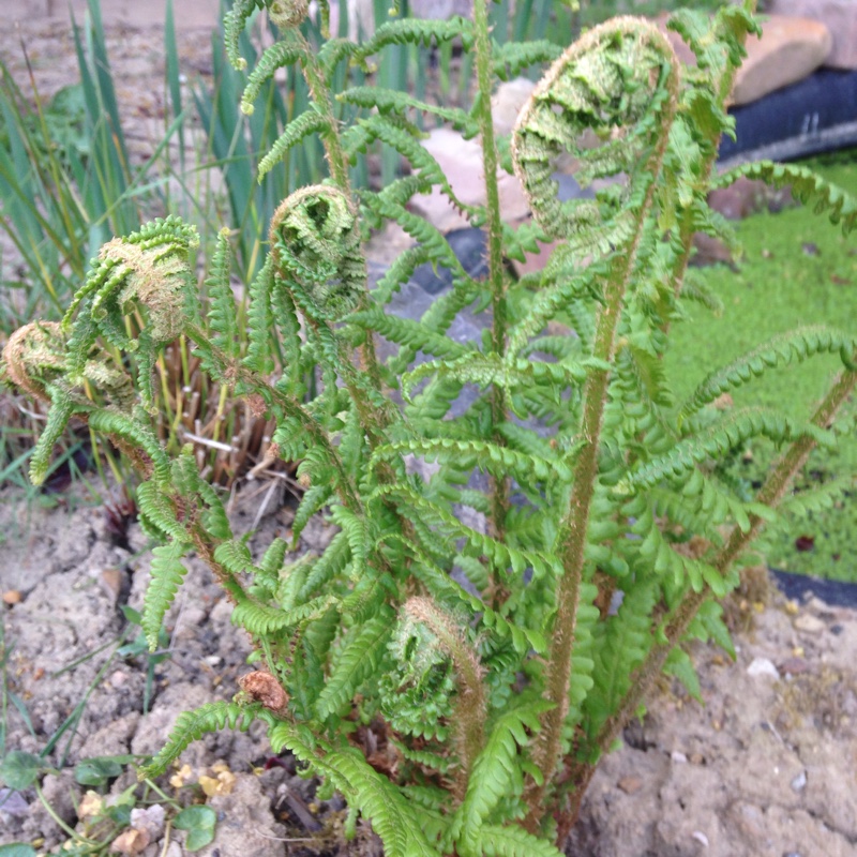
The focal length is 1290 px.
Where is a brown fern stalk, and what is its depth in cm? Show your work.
Position in the image: (589, 449)
Endpoints: (531, 828), (641, 25)
Apparent size = sqrt((641 - 531)^2 + (828 - 25)^2) = 810 px
Physical size: about 43.1 cm
Distance = focal length * physical size / apparent size = 1290 * 43.1 / 810 = 68.6 cm
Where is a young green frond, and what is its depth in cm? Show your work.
Position in the image: (203, 726)
Endpoints: (140, 769), (257, 704)
Apparent size = sqrt((257 - 140)^2 + (769 - 704)^2) = 134 px
Physical size: about 7.0 cm
Distance = focal length * physical size / apparent size = 1290 * 7.0 / 134 = 67.4 cm
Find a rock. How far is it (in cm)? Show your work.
Position in the image: (780, 56)
Endpoints: (732, 94), (822, 24)
Apparent size = sqrt((822 - 732)^2 + (94 - 24)^2) = 114 px
Physical size: about 16.3 cm
Distance = focal length * physical size / apparent size = 1290 * 16.3 / 114 = 184.4 cm
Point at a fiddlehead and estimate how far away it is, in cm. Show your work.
Position in the image: (609, 110)
Endpoints: (559, 237), (634, 18)
Apparent size = sqrt((634 - 559)^2 + (237 - 18)^2) = 231 px
Physical size: about 10.4 cm
Distance = focal length * physical size / apparent size = 1290 * 10.4 / 231 = 58.1 cm
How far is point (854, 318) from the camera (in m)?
1.414
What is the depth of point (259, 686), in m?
0.669
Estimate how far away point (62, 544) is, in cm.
100.5
